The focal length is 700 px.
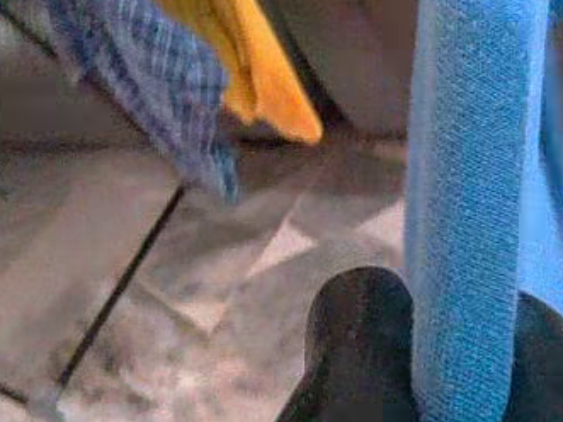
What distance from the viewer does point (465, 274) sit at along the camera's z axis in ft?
0.200

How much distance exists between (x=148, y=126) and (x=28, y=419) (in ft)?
1.986

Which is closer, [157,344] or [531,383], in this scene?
[531,383]

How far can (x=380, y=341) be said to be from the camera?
6.9 cm

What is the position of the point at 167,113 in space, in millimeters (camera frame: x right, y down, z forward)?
(-118, -102, 766)

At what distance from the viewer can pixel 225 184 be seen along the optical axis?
839 mm

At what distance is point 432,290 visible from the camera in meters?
0.062

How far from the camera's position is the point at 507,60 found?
2.43 inches

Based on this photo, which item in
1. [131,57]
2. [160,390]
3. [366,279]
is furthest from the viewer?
[160,390]

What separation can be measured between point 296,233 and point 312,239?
0.121 feet

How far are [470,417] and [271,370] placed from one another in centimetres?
99.5

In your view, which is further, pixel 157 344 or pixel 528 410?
pixel 157 344

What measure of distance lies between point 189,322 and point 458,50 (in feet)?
3.747

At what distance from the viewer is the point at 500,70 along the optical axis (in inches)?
2.42

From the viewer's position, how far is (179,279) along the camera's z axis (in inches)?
49.45

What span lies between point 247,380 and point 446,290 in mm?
1008

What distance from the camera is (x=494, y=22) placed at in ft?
0.202

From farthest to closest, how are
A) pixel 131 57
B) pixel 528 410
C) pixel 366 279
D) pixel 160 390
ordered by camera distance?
pixel 160 390 → pixel 131 57 → pixel 366 279 → pixel 528 410

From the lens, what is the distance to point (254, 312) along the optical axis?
112.8 cm

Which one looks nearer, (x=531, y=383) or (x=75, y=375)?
(x=531, y=383)

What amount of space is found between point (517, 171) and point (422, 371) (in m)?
0.021

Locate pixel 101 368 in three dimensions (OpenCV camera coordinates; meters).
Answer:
(-0.296, 0.263, 1.185)

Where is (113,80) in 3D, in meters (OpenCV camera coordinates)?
(-0.189, -0.147, 0.842)
